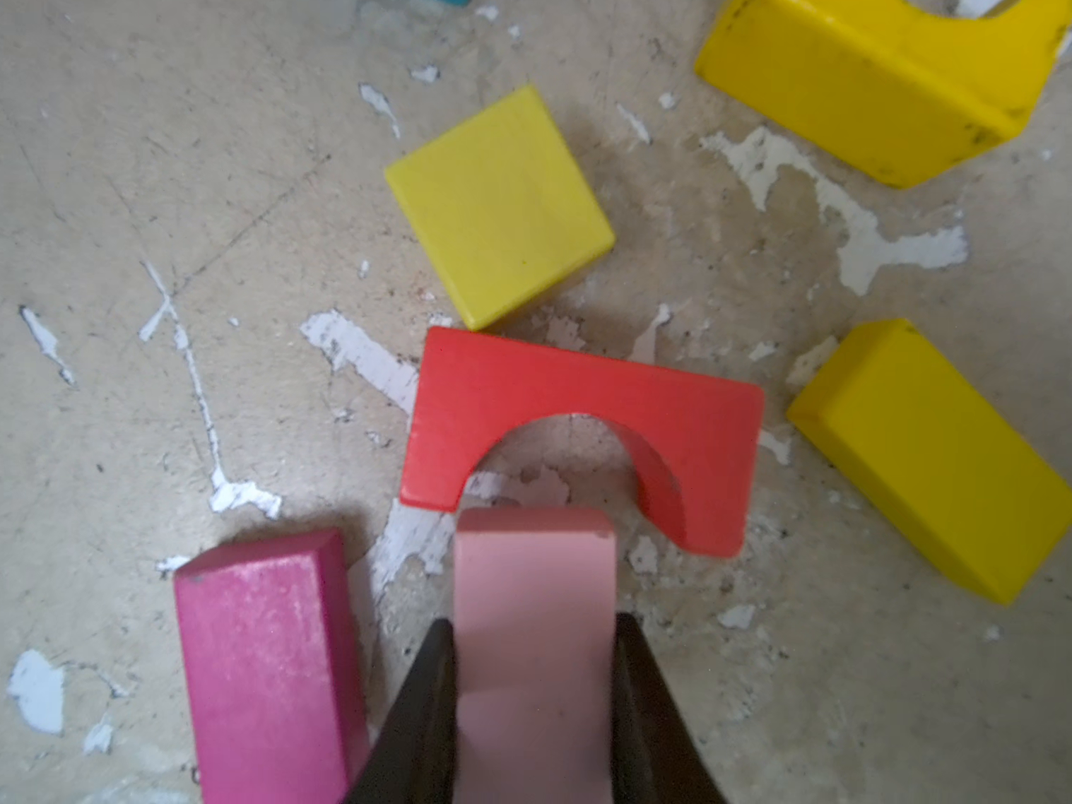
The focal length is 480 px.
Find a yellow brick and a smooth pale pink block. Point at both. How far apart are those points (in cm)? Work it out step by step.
Yellow brick: at (888, 410), depth ~ 10.2 cm
Smooth pale pink block: at (535, 561), depth ~ 8.6 cm
Gap in the image plane ~ 8.0 cm
Depth gap = 10.2 - 8.6 = 1.6 cm
Total distance = sqrt(gap in the image plane**2 + depth gap**2) = sqrt(8.0**2 + 1.6**2) = 8.2 cm
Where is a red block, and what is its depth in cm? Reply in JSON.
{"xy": [686, 420], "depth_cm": 8.4}
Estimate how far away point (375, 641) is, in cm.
10.9
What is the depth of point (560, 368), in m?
0.082
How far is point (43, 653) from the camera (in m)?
0.106
